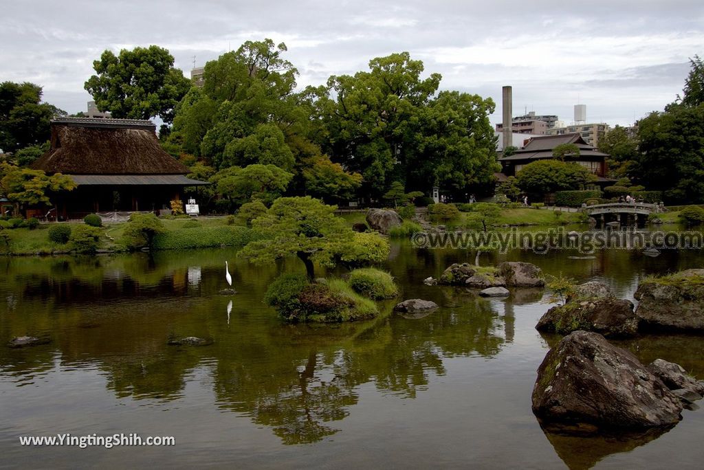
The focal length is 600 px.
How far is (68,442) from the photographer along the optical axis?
10.0 meters

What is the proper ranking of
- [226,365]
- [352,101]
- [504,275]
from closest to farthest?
1. [226,365]
2. [504,275]
3. [352,101]

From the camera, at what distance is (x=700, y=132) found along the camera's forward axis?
5619 cm

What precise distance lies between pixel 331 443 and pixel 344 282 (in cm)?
1022

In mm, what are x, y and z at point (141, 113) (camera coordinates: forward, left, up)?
(60156, 21102, 12192)

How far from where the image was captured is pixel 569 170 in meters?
59.8

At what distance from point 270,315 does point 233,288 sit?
5553 millimetres

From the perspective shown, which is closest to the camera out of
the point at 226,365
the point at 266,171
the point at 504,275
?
the point at 226,365

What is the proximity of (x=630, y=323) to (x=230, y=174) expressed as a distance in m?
32.9

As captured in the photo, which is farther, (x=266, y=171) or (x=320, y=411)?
(x=266, y=171)

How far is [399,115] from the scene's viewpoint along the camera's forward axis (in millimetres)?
52500

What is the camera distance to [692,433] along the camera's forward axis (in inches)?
391

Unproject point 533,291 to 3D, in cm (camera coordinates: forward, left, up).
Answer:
(2222, -675, -210)

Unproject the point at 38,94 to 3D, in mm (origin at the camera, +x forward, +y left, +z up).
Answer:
(55781, 29239, 13099)

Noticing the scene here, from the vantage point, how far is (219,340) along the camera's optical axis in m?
16.0

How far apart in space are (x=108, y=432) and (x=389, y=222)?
37.3 meters

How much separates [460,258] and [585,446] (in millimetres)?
23140

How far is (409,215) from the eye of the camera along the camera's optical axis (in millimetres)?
50375

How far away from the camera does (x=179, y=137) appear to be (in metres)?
54.6

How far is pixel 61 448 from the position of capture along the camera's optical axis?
9.82 m

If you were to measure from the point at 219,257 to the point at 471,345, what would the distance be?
22.6 m

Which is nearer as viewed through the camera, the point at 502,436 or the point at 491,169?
the point at 502,436

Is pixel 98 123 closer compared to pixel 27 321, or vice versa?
pixel 27 321
